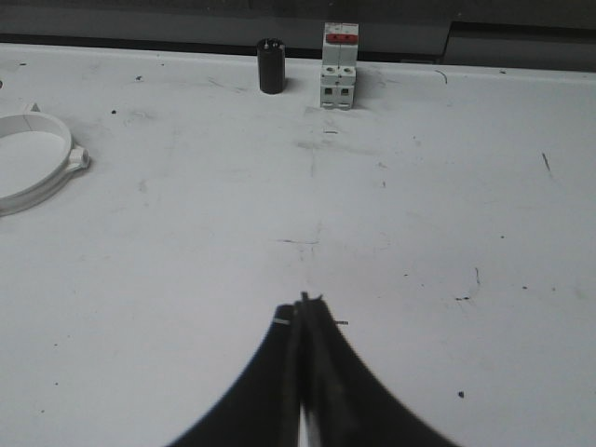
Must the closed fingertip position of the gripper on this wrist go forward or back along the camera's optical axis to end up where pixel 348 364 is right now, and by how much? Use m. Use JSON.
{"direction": "back", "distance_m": 0.034}

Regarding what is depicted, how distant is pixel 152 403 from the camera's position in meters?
0.303

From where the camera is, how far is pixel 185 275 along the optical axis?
1.211ft

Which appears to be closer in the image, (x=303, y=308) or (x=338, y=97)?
(x=303, y=308)

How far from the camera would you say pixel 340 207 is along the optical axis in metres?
0.416

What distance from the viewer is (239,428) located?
2.56 inches

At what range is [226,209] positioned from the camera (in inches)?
16.35

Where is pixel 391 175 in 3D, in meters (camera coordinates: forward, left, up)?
(0.441, -0.093, 0.036)

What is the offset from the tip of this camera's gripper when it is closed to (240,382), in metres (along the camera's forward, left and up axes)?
(-0.038, 0.012, 0.003)

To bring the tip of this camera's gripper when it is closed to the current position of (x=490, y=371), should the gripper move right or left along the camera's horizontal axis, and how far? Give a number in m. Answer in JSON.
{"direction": "right", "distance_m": 0.131}

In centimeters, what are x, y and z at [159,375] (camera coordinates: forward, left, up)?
(31.6, 9.2, -11.1)

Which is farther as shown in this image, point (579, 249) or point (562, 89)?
point (562, 89)

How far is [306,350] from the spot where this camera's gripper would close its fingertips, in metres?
0.028

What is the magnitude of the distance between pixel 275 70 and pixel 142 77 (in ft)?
0.535

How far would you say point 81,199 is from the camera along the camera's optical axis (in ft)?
1.386

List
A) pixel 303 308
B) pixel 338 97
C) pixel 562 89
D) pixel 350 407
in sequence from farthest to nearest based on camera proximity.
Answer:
pixel 562 89, pixel 338 97, pixel 303 308, pixel 350 407

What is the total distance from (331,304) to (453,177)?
7.26 inches

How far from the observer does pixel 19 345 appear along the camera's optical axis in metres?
0.330

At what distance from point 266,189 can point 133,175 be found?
130 mm

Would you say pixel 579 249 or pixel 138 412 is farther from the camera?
pixel 579 249

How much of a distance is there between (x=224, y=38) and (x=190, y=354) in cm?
39.6

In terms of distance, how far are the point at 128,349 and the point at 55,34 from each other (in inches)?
17.67

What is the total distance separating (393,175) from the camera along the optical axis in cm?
44.1

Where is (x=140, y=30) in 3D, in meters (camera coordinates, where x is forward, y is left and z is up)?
(0.567, 0.190, 0.224)

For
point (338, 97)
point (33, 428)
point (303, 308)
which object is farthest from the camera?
point (338, 97)

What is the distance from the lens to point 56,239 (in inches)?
15.43

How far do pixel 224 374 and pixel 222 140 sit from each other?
24.7cm
